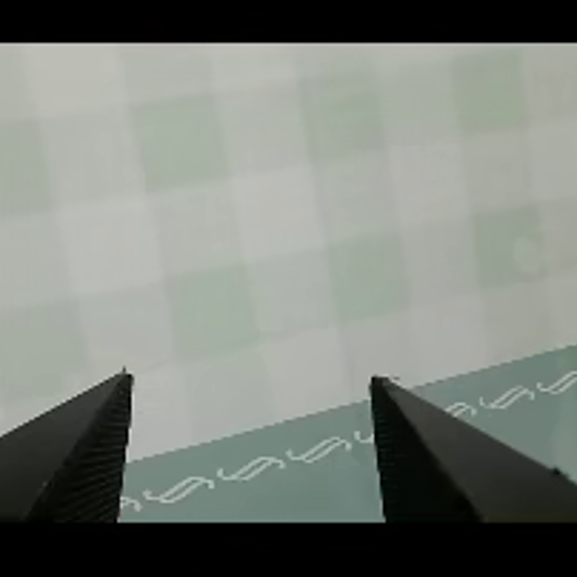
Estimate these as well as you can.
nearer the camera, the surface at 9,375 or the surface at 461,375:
The surface at 9,375.
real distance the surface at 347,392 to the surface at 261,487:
6.0 centimetres.
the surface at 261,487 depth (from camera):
31.8 centimetres.
